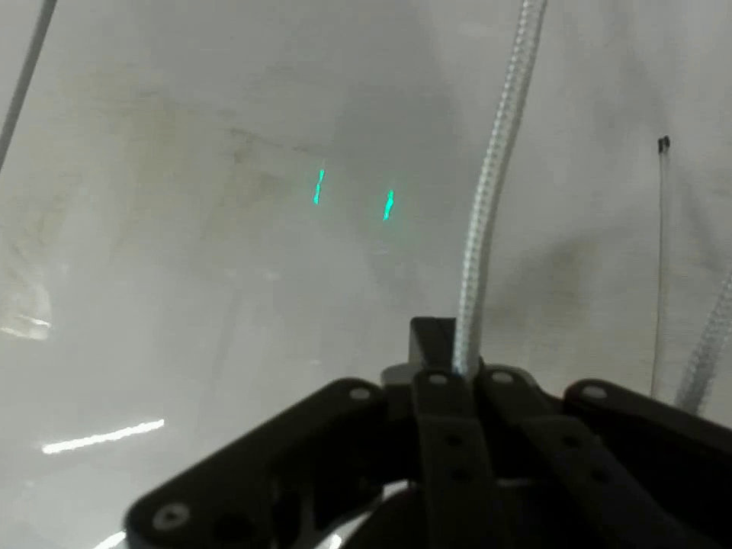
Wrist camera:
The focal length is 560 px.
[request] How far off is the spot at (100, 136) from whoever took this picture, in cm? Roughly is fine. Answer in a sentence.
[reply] Seen from the camera, the spot at (100, 136) lies at a depth of 23 cm.
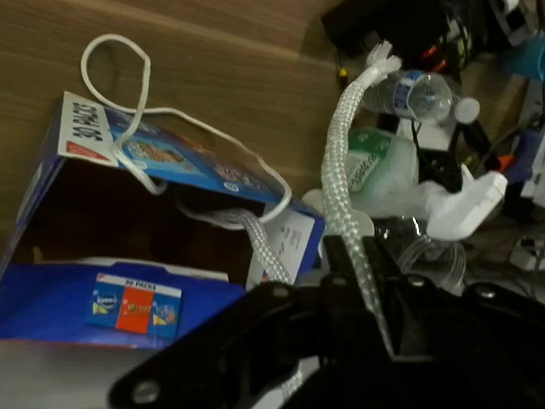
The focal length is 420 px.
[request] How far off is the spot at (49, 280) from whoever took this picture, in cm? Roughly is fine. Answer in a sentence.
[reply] Seen from the camera, the spot at (49, 280) lies at a depth of 38 cm.
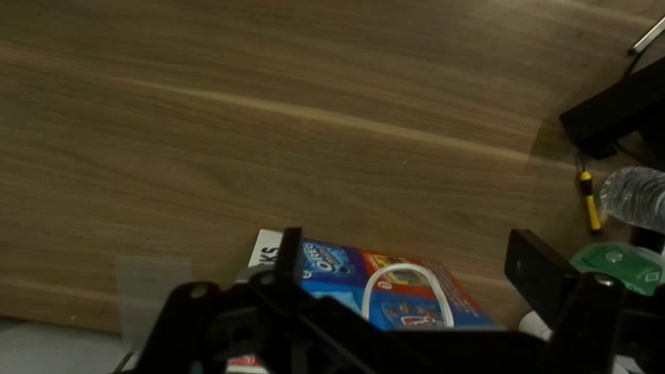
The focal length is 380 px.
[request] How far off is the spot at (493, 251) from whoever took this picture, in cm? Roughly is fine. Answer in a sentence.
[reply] Seen from the camera, the spot at (493, 251) lies at a depth of 48 cm.
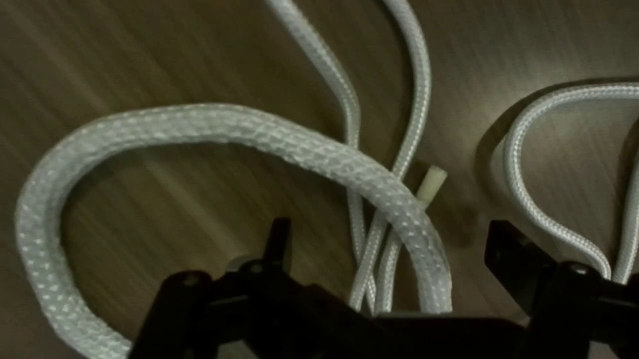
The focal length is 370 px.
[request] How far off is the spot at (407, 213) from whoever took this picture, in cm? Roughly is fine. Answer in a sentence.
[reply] Seen from the camera, the spot at (407, 213) lies at a depth of 14 cm.
